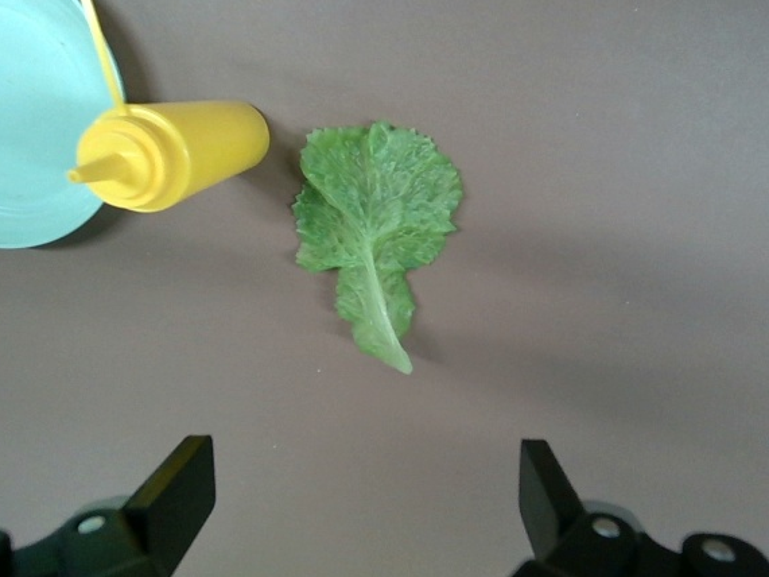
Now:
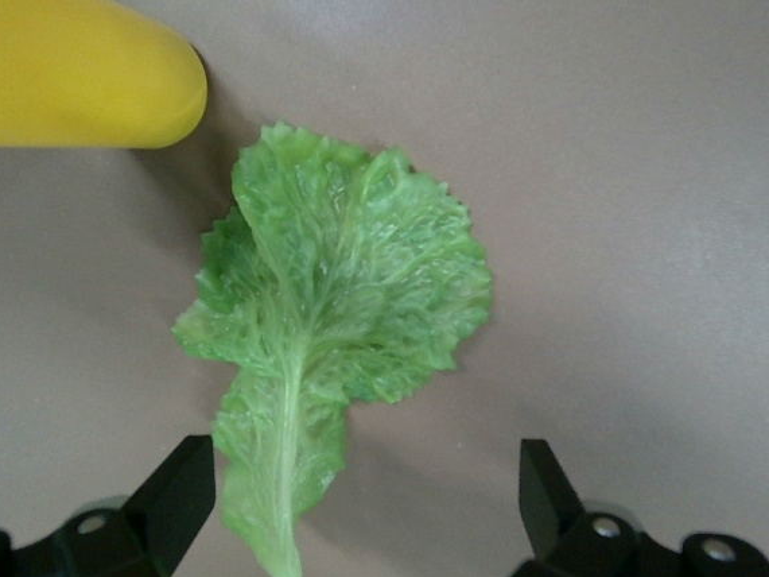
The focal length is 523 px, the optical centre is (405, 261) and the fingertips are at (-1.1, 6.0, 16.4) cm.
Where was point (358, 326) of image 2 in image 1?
[394, 222]
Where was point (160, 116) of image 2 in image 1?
[248, 151]
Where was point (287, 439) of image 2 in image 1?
[378, 296]
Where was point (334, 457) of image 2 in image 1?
[407, 303]
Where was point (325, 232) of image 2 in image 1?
[358, 179]
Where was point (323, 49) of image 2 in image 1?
[320, 80]
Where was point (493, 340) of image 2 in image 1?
[473, 207]
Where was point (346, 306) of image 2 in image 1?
[384, 214]
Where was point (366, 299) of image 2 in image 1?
[393, 207]
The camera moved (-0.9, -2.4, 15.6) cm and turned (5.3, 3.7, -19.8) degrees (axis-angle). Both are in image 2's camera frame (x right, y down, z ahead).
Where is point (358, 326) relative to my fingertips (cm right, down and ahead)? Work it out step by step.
Same point in image 1: (394, 222)
Lens distortion: small
With the camera's turn undone = (394, 222) rotated by (-5.3, -3.7, 19.8) degrees = (366, 262)
Parallax in y = 262 − 326 = -64 px
Pixels from centre = 262 − 261 = 1 px
Depth = (focal length × move down − pixels from centre × move ahead) / parallax = (523 × (-2.4) − 1 × 15.6) / (-64) = (-1255.2 − 15.6) / (-64) = -1270.8 / (-64) = 19.9 cm
Right of the camera = (x − centre x) × depth / focal length = (358 − 405) × 19.9 / 523 = -1.8 cm
Down from the camera = (y − centre y) × depth / focal length = (326 − 261) × 19.9 / 523 = 2.5 cm
Offset = (right, down, depth) − fingertips = (-1.8, 2.5, 19.9) − (-1.1, 6.0, 16.4) = (-0.7, -3.5, 3.5) cm
Is that point where the fingertips would close? no
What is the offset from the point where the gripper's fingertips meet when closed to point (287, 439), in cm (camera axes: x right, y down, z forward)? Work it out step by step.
Same point in image 1: (378, 296)
Lens distortion: small
With the camera's turn undone = (378, 296) rotated by (-5.3, -3.7, 19.8) degrees = (325, 327)
Parallax in y = 327 − 439 = -112 px
Pixels from centre = 327 − 261 = 66 px
Depth = (focal length × move down − pixels from centre × move ahead) / parallax = (523 × (-2.4) − 66 × 15.6) / (-112) = (-1255.2 − 1029.6) / (-112) = -2284.8 / (-112) = 20.4 cm
Right of the camera = (x − centre x) × depth / focal length = (287 − 405) × 20.4 / 523 = -4.6 cm
Down from the camera = (y − centre y) × depth / focal length = (439 − 261) × 20.4 / 523 = 6.9 cm
Offset = (right, down, depth) − fingertips = (-4.6, 6.9, 20.4) − (-1.1, 6.0, 16.4) = (-3.5, 0.9, 4.0) cm
Is that point where the fingertips would close? no
